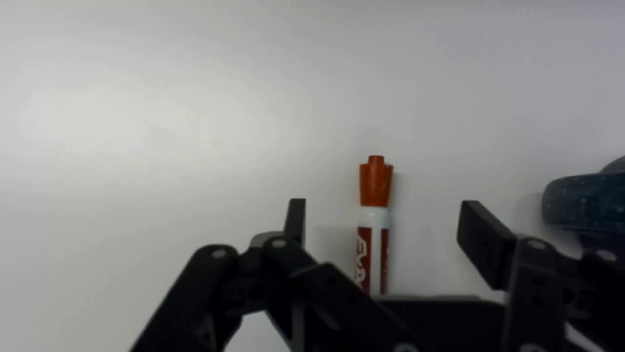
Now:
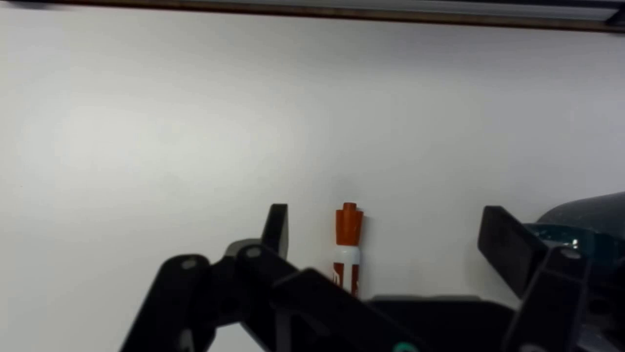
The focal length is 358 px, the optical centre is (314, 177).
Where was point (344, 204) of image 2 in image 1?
[370, 158]
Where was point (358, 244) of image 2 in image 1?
[387, 205]
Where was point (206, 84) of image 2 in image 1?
[198, 15]
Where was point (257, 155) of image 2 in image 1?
[263, 101]
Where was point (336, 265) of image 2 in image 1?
[361, 230]
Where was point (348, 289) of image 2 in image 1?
[377, 258]
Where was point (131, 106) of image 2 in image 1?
[107, 42]
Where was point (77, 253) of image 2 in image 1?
[51, 220]
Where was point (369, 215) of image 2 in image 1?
[399, 170]
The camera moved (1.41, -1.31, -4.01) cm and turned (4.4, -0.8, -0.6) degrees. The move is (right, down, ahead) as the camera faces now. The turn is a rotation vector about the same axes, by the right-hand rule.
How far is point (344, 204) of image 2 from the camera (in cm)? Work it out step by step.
Match in image 1: (370, 158)
Lens distortion: small
With the camera's turn undone = (370, 158) rotated by (-4.4, 0.8, 0.6) degrees = (375, 186)
Shift in x = 375 − 344 = 31 px
Pixels from centre = 375 − 314 = 61 px
Depth = (focal length × move right − pixels from centre × move ahead) / shift = (358 × 1.41 − 61 × (-4.01)) / 31 = (504.78 − (-244.61)) / 31 = 749.39 / 31 = 24.2 cm
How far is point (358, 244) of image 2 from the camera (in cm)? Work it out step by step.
Match in image 1: (387, 205)
Lens distortion: small
With the camera's turn undone = (387, 205) rotated by (-4.4, 0.8, 0.6) degrees = (392, 234)
Shift in x = 392 − 358 = 34 px
Pixels from centre = 392 − 314 = 78 px
Depth = (focal length × move right − pixels from centre × move ahead) / shift = (358 × 1.41 − 78 × (-4.01)) / 34 = (504.78 − (-312.78)) / 34 = 817.56 / 34 = 24.0 cm
